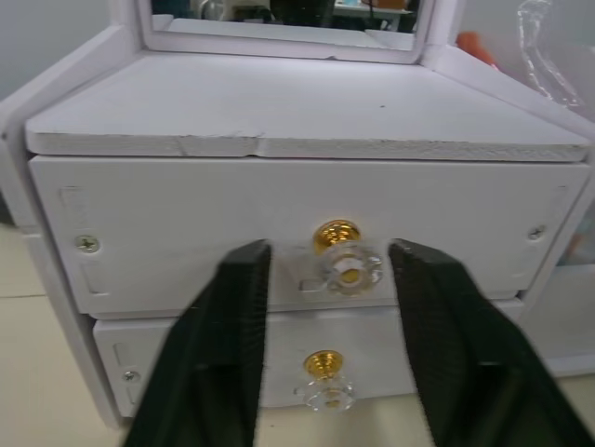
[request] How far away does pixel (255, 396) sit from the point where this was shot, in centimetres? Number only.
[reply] 6.7
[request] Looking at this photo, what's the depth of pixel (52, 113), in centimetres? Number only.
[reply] 9.3
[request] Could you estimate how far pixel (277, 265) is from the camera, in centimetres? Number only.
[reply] 10.3
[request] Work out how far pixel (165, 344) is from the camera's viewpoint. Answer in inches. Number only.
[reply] 2.5
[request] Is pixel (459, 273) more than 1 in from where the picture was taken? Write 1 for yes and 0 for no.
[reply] 1
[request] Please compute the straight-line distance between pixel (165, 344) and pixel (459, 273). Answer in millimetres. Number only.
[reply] 58
